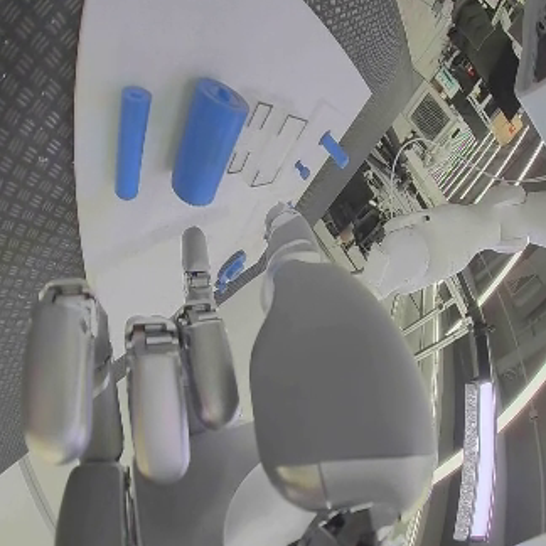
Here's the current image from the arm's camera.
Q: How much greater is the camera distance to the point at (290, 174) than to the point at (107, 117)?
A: It's 8.7 inches farther away.
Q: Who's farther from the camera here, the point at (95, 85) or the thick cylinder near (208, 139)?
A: the thick cylinder near (208, 139)
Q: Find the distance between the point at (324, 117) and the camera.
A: 10.0 inches, roughly.
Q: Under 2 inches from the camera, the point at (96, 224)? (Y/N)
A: N
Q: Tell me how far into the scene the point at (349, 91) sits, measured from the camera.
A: Looks like 9.9 inches.
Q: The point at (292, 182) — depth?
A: About 13.3 inches from the camera.
